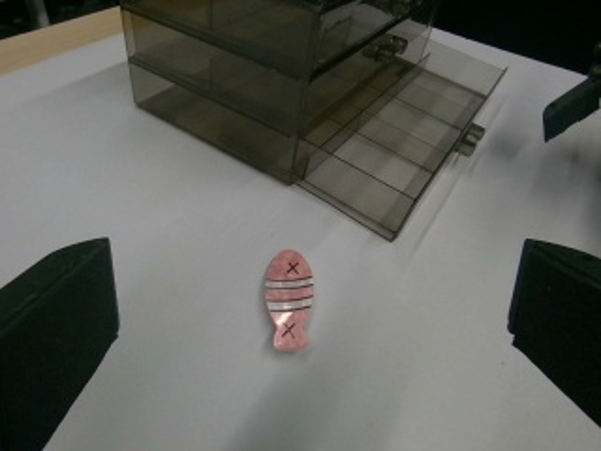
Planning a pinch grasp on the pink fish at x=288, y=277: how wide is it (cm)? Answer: Something like 2.2cm.
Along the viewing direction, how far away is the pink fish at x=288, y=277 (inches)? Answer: Somewhere near 7.8in.
